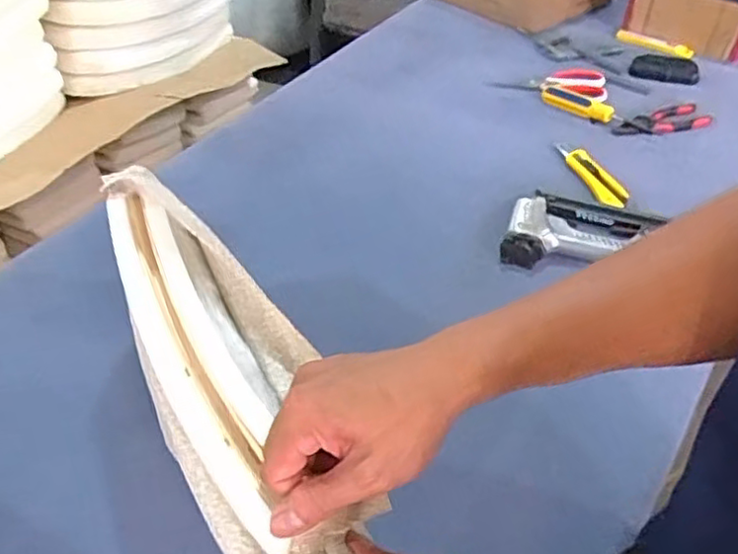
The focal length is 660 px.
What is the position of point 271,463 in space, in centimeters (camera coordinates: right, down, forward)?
(-5.1, 9.8, 34.3)

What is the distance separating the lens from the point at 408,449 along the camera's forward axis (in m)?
0.33

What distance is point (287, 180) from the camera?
94.1 cm

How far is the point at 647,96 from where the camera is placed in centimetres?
109.9

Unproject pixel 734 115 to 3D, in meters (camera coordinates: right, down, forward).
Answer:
(0.559, -0.247, 1.044)

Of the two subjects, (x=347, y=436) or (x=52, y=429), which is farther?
(x=52, y=429)

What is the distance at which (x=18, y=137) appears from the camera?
1.23 metres

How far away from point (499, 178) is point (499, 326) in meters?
0.61

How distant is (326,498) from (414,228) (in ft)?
1.88

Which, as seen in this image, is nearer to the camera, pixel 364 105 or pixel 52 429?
pixel 52 429

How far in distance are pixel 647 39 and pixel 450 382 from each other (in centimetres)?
111.6

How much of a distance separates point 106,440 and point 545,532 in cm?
41.5

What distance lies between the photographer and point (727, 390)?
319mm

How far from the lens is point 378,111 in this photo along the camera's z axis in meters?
1.08

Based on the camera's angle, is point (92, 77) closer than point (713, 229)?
No

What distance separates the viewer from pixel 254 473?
388mm

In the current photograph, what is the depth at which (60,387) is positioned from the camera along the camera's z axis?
678 millimetres

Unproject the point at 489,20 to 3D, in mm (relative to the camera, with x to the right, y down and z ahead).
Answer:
(233, -498, 1313)

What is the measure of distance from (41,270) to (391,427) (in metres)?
0.64

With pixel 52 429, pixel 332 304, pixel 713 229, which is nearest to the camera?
pixel 713 229

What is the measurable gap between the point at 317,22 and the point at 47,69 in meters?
1.15

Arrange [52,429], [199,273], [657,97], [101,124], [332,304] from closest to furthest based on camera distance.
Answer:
[199,273] < [52,429] < [332,304] < [657,97] < [101,124]

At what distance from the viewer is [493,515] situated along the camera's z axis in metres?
0.57
